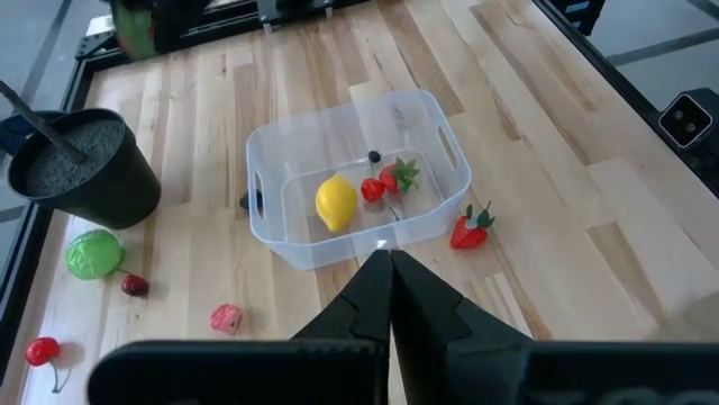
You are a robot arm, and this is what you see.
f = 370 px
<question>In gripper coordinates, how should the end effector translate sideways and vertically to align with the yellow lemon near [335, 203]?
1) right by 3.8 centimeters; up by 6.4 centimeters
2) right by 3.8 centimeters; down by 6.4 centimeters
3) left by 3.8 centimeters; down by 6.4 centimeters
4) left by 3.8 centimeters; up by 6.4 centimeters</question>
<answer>3)</answer>
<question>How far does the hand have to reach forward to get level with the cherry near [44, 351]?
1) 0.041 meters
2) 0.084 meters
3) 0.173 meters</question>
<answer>3)</answer>
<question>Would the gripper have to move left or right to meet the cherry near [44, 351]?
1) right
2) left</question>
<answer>2)</answer>
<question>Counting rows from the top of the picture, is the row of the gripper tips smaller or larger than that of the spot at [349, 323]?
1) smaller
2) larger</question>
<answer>1)</answer>
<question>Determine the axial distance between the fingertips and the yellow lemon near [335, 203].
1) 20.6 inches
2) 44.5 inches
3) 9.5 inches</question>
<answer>3)</answer>
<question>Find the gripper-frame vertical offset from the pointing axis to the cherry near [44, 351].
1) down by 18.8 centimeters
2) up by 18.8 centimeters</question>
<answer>1)</answer>
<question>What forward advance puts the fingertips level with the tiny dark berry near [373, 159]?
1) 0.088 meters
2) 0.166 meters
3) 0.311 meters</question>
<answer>3)</answer>
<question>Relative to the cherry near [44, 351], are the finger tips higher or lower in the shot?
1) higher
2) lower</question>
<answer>1)</answer>
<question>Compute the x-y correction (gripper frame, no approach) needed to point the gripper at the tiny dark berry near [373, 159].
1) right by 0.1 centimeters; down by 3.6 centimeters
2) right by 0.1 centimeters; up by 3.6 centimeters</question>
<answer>1)</answer>
